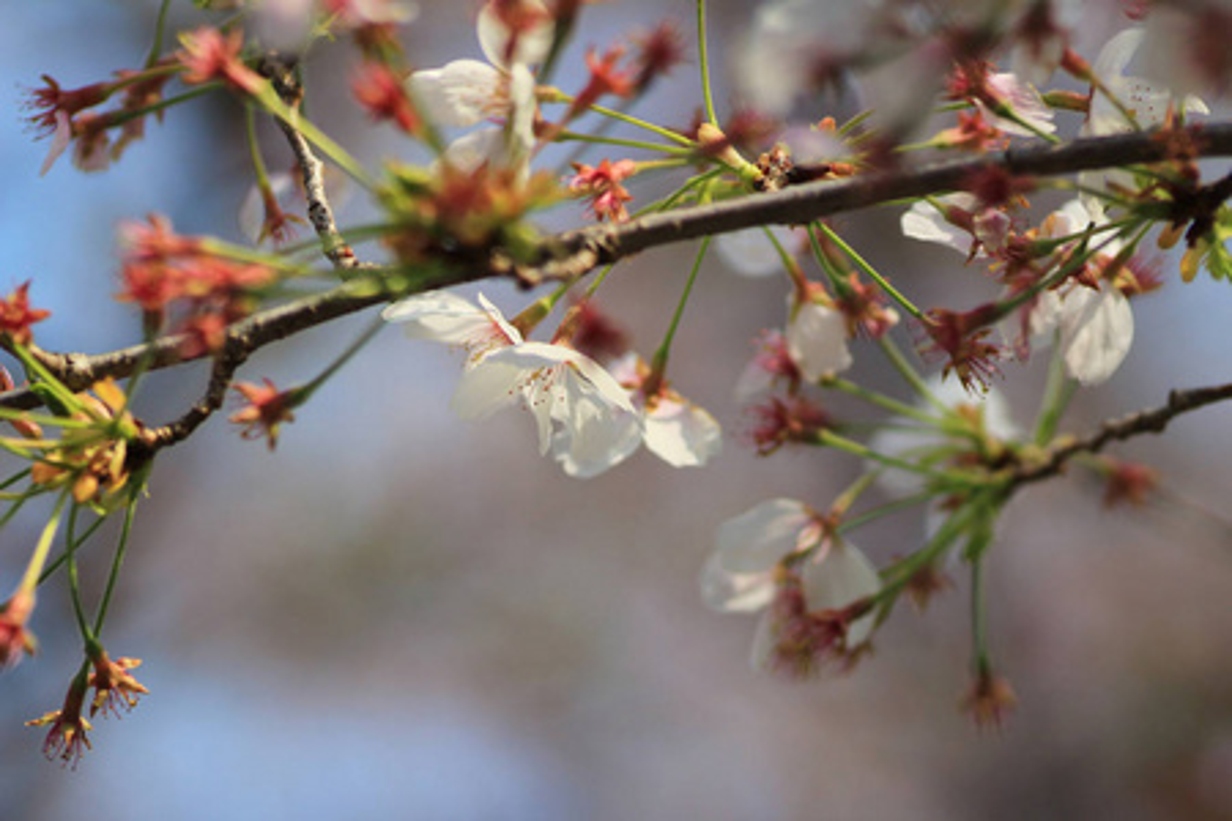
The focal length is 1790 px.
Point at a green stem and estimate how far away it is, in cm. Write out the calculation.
Location: (119, 554)
Endpoints: (97, 633), (143, 477)
Span in pixels = √((143 - 97)² + (633 - 477)²) = 163 px
True span ≈ 2.0 cm
Distance = focal length × true span / span in pixels = 1790 × 2.0 / 163 = 22.0 cm
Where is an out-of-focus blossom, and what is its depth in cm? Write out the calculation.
Location: (1085, 307)
Endpoints: (1071, 201), (1093, 384)
Span in pixels = √((1093 - 1071)² + (384 - 201)²) = 184 px
True span ≈ 2.6 cm
Distance = focal length × true span / span in pixels = 1790 × 2.6 / 184 = 25.3 cm
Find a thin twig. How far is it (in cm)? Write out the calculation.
Location: (308, 168)
Endpoints: (272, 56), (343, 269)
Span in pixels = √((343 - 272)² + (269 - 56)²) = 225 px
True span ≈ 3.1 cm
Distance = focal length × true span / span in pixels = 1790 × 3.1 / 225 = 24.7 cm
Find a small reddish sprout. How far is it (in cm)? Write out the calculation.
Location: (67, 726)
Endpoints: (61, 759), (78, 677)
Span in pixels = √((78 - 61)² + (759 - 677)²) = 84 px
True span ≈ 1.1 cm
Distance = focal length × true span / span in pixels = 1790 × 1.1 / 84 = 23.4 cm
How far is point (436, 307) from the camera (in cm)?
24.0
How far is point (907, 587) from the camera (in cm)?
23.0
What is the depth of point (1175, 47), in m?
0.191
